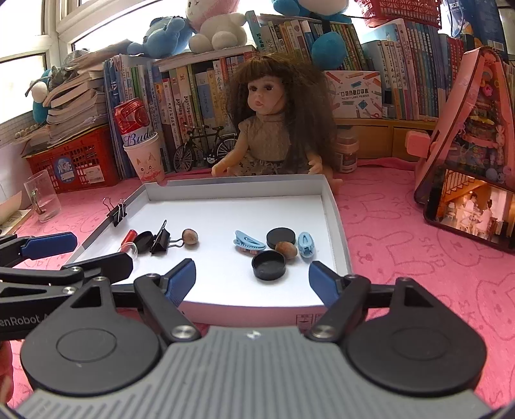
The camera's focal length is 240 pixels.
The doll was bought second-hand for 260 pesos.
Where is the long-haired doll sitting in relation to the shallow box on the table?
The doll is sitting just behind the shallow box.
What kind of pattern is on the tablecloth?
Outlined cartoon animal shapes
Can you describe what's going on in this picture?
A black robotic gripper reaches toward a shallow white tray of small objects on a pink-covered table, with a doll, books and plush toys behind it.
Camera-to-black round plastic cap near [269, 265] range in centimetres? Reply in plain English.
The black round plastic cap near [269, 265] is at a depth of 24 centimetres.
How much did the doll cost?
260 pesos
